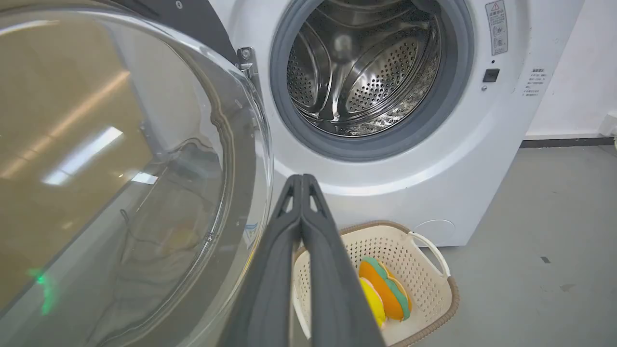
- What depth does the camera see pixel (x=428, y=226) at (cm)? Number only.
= 58.0
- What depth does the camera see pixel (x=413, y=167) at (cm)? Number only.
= 49.9
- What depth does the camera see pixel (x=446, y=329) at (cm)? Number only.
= 49.7
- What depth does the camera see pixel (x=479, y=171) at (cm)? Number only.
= 47.9
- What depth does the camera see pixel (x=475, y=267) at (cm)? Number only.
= 60.3
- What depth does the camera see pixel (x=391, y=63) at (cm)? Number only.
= 67.8
